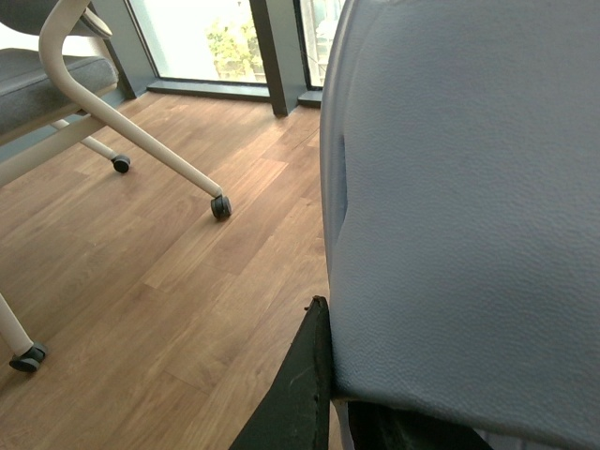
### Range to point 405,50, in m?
Approximately 0.073 meters

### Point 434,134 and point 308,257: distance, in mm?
Approximately 735 millimeters

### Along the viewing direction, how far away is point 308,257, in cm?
Approximately 79.8 centimeters

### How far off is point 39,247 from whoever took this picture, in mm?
Approximately 1007 millimeters

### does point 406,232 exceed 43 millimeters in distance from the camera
Yes

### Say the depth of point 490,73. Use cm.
Approximately 6.3 centimeters

